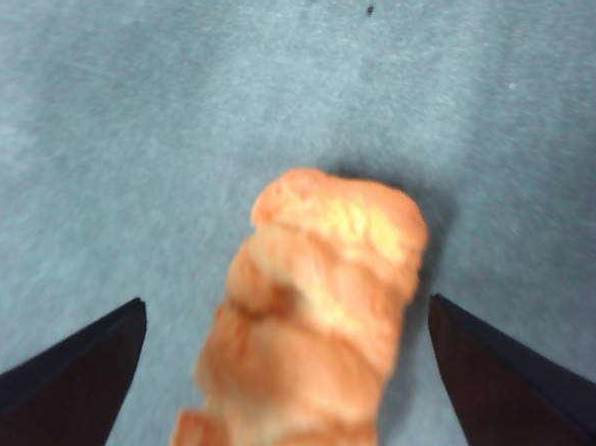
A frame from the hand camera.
The left/right displacement of the bread at column 318, row 305 relative to the tool tip is 0.8 cm right.
